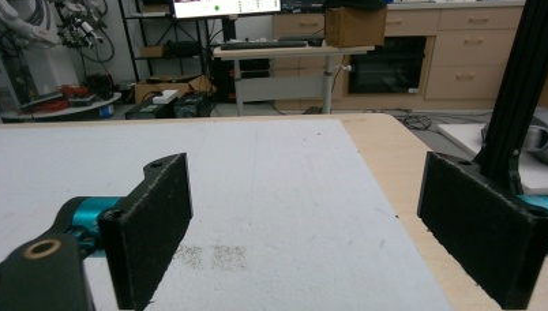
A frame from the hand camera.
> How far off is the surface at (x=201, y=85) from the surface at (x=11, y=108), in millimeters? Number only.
1570
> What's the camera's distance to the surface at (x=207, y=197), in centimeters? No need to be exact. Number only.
28
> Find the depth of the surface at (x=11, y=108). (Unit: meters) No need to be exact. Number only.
2.47
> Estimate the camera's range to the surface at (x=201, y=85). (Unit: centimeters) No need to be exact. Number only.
272
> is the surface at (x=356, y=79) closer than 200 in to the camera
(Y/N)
Y.
